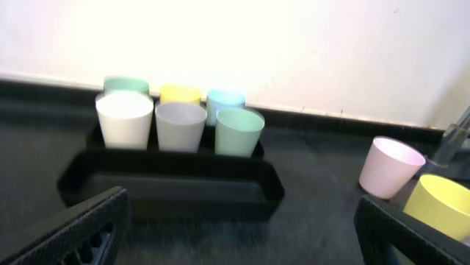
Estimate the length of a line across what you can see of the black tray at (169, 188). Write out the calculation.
Real span: about 25.7 cm
Opposite edges: (57, 181), (283, 190)
Apparent span = sqrt((283 - 57)^2 + (190 - 181)^2) = 226 px
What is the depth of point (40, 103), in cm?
45.2
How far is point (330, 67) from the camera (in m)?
0.500
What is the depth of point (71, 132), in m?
0.402
